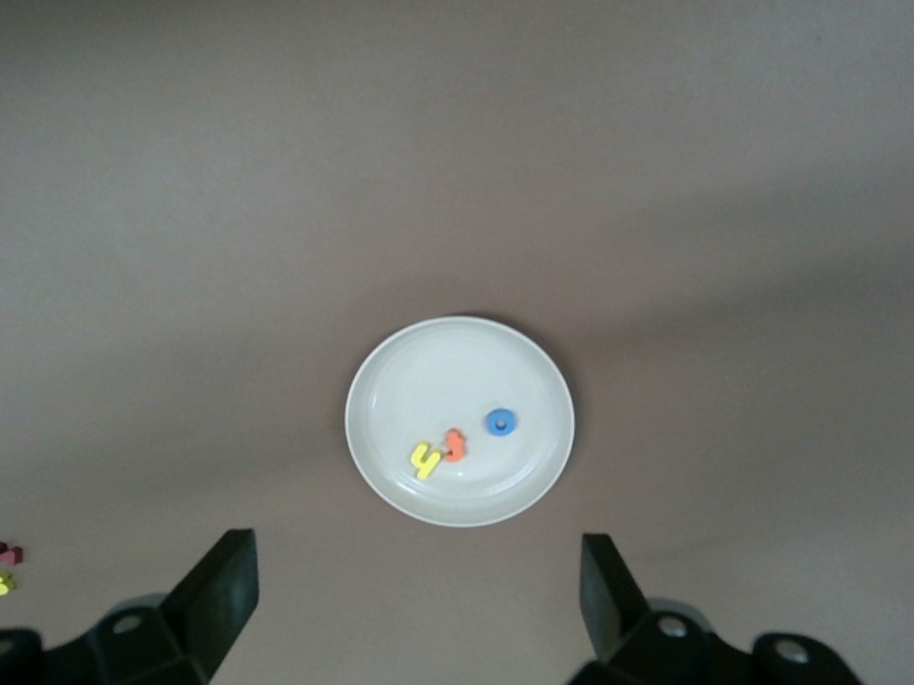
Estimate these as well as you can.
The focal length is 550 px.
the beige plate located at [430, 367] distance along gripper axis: 32 centimeters.
